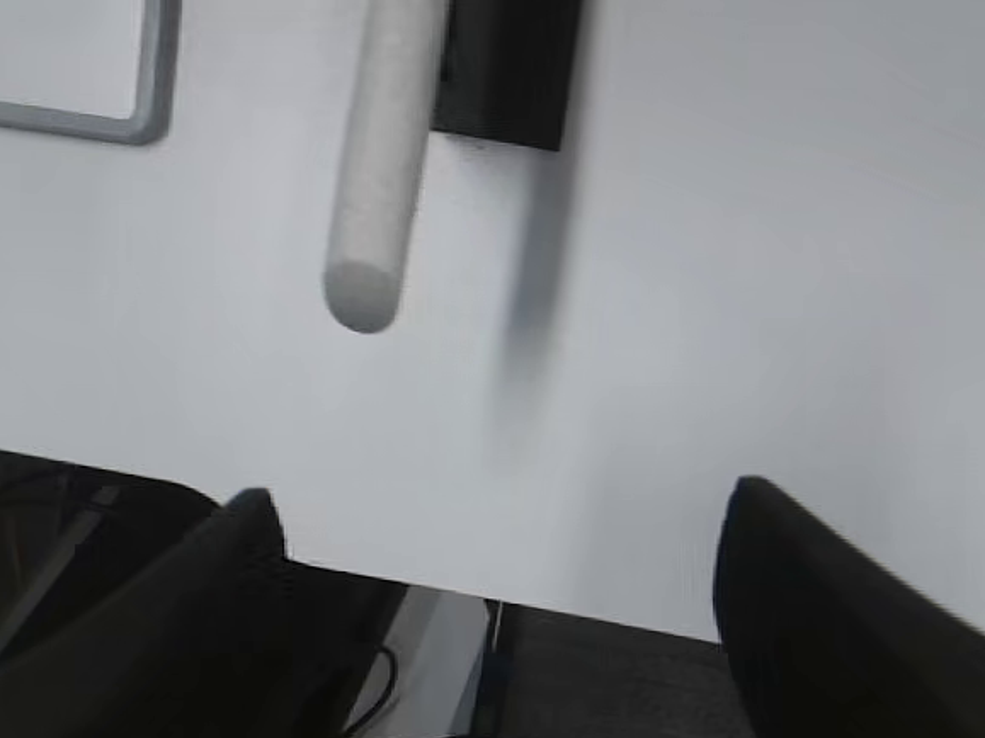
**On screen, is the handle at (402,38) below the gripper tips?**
no

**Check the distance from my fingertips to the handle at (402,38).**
13cm

